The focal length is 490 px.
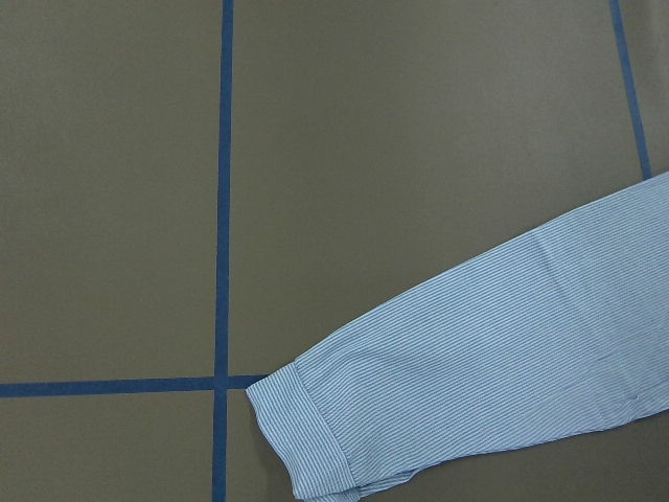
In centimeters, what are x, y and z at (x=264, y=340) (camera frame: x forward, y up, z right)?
(38.8, -6.9, -5.6)

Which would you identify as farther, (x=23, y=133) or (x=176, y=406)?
(x=23, y=133)

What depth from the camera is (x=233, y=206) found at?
0.409 metres

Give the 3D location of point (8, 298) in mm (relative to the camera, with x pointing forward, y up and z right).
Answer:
(369, -34, -249)

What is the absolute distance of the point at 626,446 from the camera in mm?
408

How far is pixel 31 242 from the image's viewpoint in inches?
14.99

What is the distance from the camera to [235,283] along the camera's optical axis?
1.295 feet

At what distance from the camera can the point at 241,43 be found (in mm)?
444

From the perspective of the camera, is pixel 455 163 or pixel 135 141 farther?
pixel 455 163

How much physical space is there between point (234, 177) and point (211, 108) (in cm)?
6.7

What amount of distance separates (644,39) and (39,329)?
2.076ft

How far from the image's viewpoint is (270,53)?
44.6cm

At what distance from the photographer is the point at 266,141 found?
0.426m

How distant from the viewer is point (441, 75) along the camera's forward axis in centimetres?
46.4

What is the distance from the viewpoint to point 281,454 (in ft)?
1.174

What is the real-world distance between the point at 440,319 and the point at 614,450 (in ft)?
0.597

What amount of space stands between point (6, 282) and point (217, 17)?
0.290 m

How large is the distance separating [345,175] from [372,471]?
0.794 ft

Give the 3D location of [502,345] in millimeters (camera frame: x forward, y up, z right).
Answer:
(412, -78, 142)

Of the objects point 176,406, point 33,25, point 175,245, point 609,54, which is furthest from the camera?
point 609,54

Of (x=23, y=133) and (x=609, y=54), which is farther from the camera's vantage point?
(x=609, y=54)

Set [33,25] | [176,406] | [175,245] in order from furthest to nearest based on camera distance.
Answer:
[33,25] → [175,245] → [176,406]

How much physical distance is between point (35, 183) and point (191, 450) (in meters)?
0.246
